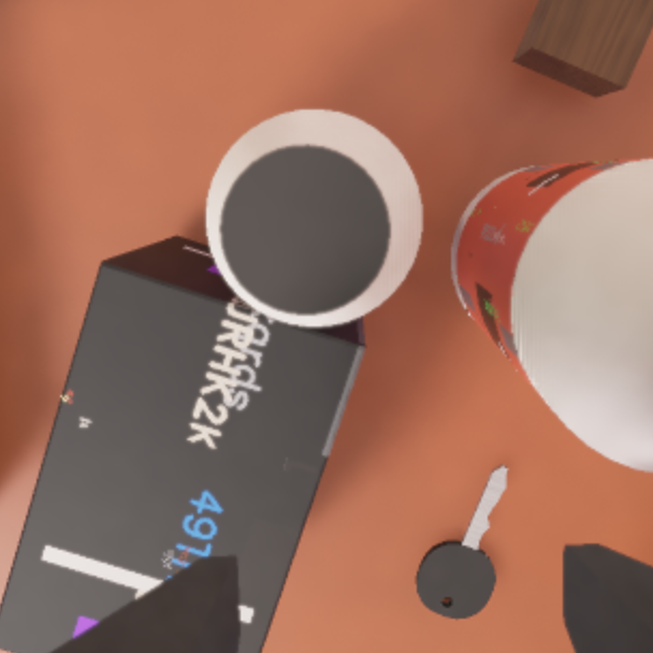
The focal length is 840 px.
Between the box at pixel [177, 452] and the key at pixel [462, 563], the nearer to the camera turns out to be the box.
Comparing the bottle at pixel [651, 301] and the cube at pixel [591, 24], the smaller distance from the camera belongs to the bottle.
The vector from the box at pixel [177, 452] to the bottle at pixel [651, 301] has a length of 4.5 inches.
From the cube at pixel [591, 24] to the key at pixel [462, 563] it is 7.1 inches.
